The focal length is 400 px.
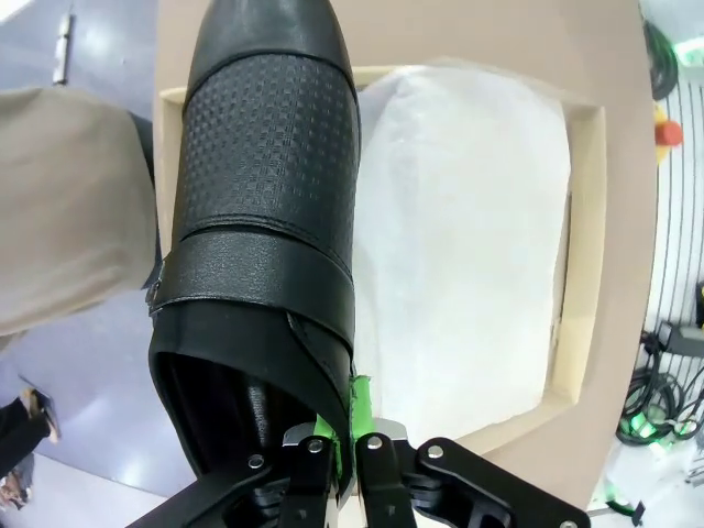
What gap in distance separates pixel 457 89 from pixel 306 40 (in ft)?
0.636

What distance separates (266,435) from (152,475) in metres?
2.194

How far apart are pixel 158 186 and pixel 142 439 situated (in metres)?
1.895

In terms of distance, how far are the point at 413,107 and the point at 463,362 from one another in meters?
0.218

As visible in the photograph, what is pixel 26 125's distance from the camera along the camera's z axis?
1.242 ft

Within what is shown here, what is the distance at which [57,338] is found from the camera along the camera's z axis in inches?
63.94

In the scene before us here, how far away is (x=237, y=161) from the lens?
0.377 ft

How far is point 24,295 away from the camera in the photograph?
15.98 inches

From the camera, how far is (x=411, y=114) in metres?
0.275

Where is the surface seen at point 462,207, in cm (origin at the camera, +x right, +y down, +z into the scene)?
(8.7, -5.3, 30.6)

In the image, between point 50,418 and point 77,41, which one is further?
point 50,418

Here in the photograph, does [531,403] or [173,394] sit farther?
[531,403]

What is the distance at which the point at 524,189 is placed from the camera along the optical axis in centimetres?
33.6

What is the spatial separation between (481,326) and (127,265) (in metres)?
0.551

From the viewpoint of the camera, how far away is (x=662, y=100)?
1.508ft

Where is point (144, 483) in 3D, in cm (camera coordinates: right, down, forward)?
(-114.2, 115.5, 179.9)

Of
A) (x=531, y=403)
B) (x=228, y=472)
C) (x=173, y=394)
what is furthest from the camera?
(x=531, y=403)

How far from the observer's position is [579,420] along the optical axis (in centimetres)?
45.2

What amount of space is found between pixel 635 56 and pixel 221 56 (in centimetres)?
48.3

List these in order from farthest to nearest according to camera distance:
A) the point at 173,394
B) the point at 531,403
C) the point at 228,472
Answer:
1. the point at 531,403
2. the point at 173,394
3. the point at 228,472

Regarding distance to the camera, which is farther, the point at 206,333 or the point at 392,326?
the point at 392,326

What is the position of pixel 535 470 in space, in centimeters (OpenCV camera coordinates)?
(25.7, 27.4, 47.6)

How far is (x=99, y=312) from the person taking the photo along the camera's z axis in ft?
5.108
